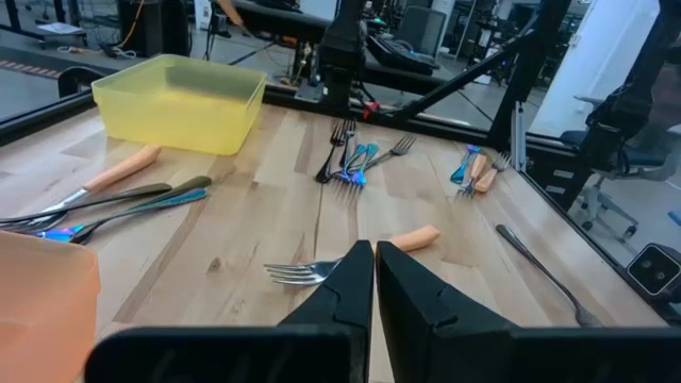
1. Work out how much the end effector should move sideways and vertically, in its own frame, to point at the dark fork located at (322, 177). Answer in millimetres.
40 left, then 83 down
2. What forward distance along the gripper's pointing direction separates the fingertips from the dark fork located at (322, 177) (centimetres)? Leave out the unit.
35.5
